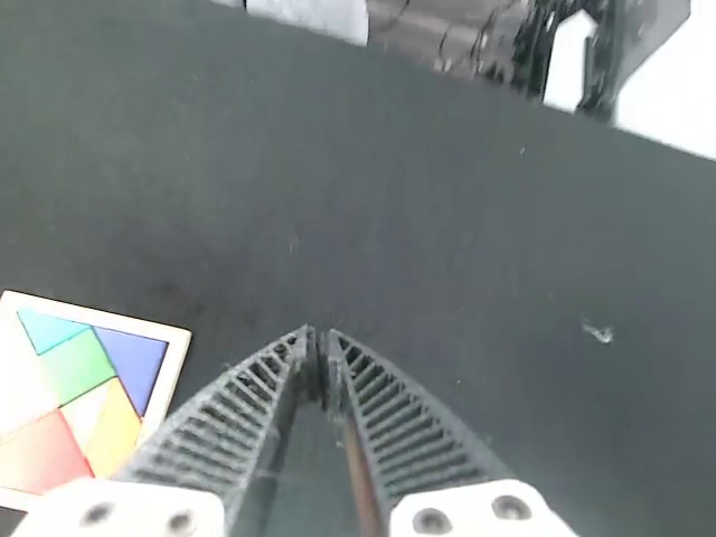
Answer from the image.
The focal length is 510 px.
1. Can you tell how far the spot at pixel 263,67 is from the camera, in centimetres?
about 40.4 cm
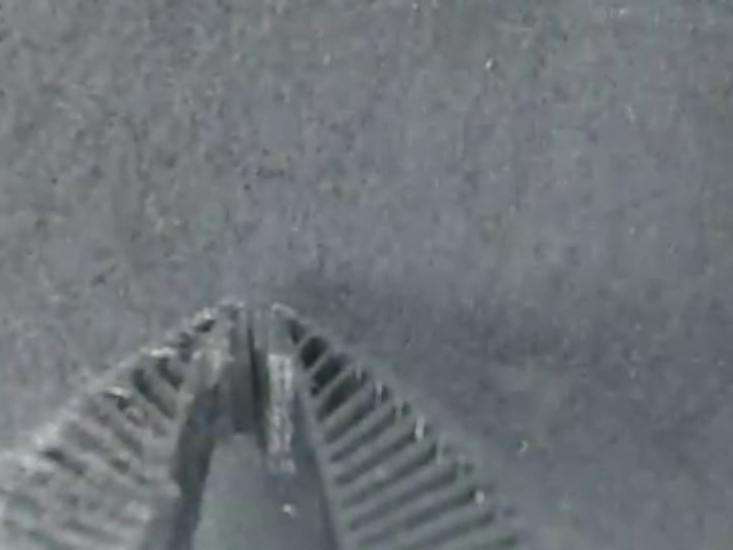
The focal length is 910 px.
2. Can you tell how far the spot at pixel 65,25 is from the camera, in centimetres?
about 13.1 cm
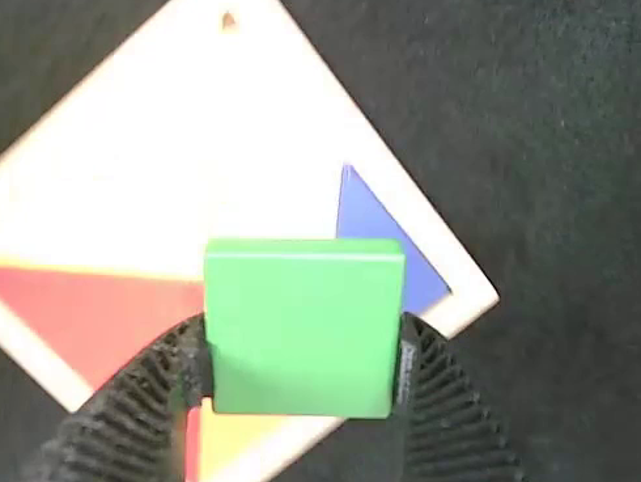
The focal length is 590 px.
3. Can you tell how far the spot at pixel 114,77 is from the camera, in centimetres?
about 16.3 cm
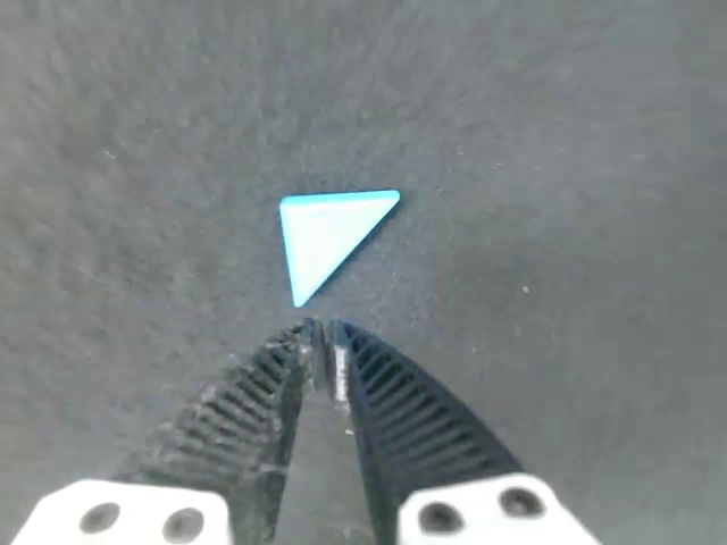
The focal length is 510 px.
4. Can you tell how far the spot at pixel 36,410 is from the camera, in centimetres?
about 19.4 cm
